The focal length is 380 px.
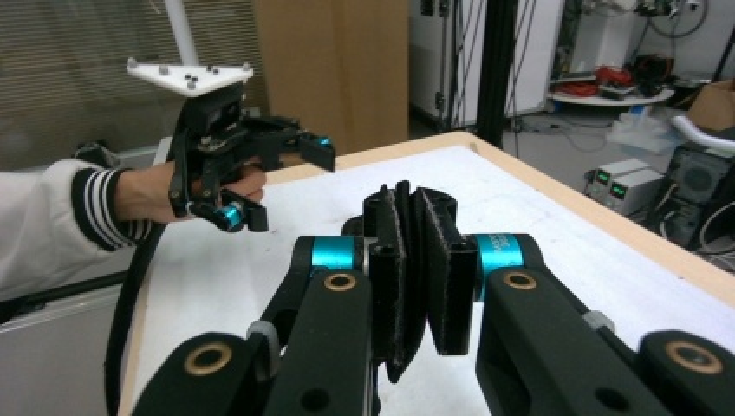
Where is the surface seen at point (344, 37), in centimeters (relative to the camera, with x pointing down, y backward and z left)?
(-84.8, -186.0, 11.6)

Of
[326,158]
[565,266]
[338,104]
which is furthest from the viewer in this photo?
[338,104]

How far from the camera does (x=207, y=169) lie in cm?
29.6

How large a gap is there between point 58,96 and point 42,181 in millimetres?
2723

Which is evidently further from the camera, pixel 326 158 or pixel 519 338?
pixel 326 158

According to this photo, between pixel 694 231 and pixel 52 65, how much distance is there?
339.8cm

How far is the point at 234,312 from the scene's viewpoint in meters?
0.37

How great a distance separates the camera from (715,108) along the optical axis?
6.469ft

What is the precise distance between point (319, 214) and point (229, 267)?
5.50 inches

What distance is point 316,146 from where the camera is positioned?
0.34 metres

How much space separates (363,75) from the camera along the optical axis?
1.98 metres

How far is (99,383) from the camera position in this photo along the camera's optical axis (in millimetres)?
1163

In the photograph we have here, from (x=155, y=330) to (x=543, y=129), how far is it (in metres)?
2.60

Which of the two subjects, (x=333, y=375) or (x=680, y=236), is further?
(x=680, y=236)

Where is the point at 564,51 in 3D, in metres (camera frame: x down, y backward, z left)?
(-1.148, -2.728, -1.436)

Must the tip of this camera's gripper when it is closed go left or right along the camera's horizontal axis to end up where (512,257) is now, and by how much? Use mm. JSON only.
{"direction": "right", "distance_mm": 23}

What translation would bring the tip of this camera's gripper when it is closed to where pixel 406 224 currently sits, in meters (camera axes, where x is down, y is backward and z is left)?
(-0.004, 0.006, -0.002)

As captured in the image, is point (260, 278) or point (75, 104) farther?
point (75, 104)

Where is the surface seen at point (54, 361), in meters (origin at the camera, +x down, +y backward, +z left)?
(0.511, -1.245, 1.044)

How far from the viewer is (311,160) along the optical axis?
0.35m

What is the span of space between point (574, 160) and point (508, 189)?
1.82 meters

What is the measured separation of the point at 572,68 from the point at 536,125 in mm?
693

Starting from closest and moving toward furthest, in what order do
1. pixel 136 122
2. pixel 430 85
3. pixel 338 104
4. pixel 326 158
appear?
pixel 326 158 → pixel 338 104 → pixel 430 85 → pixel 136 122

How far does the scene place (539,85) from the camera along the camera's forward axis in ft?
8.05

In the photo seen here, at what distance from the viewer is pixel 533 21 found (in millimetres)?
2215

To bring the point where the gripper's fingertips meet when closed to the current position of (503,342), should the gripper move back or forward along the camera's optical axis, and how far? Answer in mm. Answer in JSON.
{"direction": "back", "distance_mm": 48}

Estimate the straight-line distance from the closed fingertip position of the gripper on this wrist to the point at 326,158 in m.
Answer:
0.24
